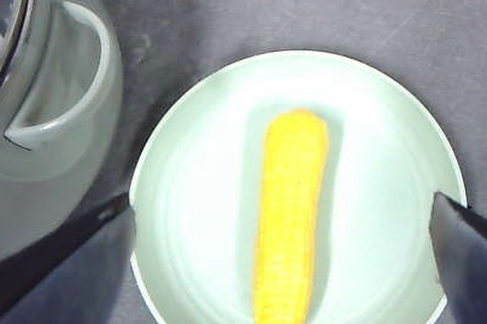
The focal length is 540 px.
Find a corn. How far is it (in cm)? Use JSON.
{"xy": [295, 139], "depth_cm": 32.0}
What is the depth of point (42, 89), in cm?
26.0
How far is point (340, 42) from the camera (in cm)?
38.5
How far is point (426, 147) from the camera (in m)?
0.336
